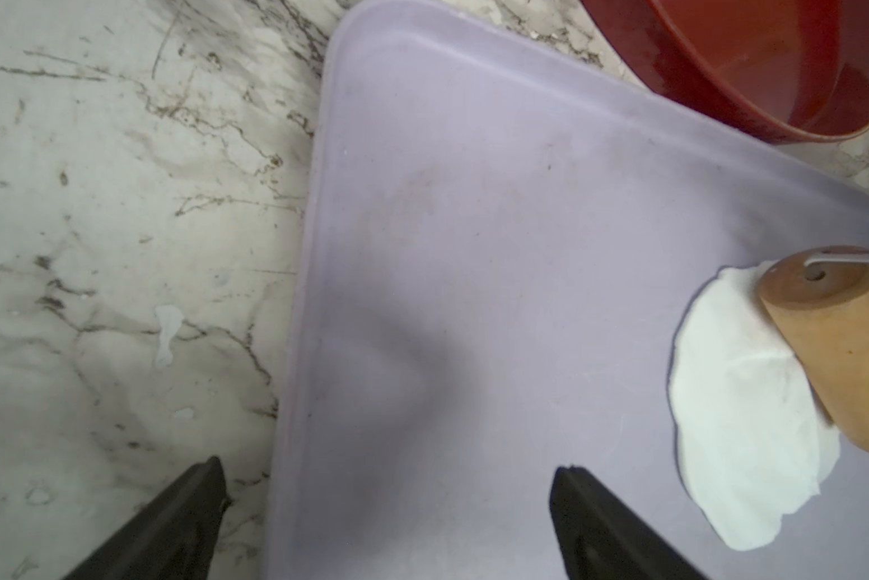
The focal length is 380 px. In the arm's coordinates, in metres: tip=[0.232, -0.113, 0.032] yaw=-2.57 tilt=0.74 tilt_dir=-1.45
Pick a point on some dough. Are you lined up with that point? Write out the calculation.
Dough: at (756, 437)
Going straight down, the gripper lands at: (362, 461)
Gap right in the picture ≈ 0.181 m
Gap up in the picture ≈ -0.007 m (measured parallel to the ground, though from here the point appears above the landing spot)
Picture right, in the arm's axes = (cos(yaw), sin(yaw)) = (cos(-2.57), sin(-2.57)) = (-0.841, -0.541)
Picture up, in the arm's axes = (-sin(yaw), cos(yaw)) = (0.541, -0.841)
Move = gap right * picture right + gap up * picture up = 0.181 * (-0.841, -0.541) + (-0.007) * (0.541, -0.841) = (-0.156, -0.092) m
New position = tip + move = (0.232, -0.113) + (-0.156, -0.092) = (0.076, -0.205) m
Distance to move = sqrt((-0.156)^2 + (-0.092)^2) = 0.181 m
Lined up (within 0.02 m)? 0.181 >= 0.02, so no
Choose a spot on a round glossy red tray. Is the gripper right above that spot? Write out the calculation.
Round glossy red tray: at (752, 21)
Going straight down, the gripper lands at: (362, 461)
Gap right in the picture ≈ 0.237 m
Gap up in the picture ≈ 0.206 m
Picture right, in the arm's axes = (cos(yaw), sin(yaw)) = (cos(-2.57), sin(-2.57)) = (-0.841, -0.541)
Picture up, in the arm's axes = (-sin(yaw), cos(yaw)) = (0.541, -0.841)
Move = gap right * picture right + gap up * picture up = 0.237 * (-0.841, -0.541) + 0.206 * (0.541, -0.841) = (-0.088, -0.301) m
New position = tip + move = (0.232, -0.113) + (-0.088, -0.301) = (0.144, -0.414) m
Distance to move = sqrt((-0.088)^2 + (-0.301)^2) = 0.314 m
Lined up (within 0.02 m)? 0.314 >= 0.02, so no
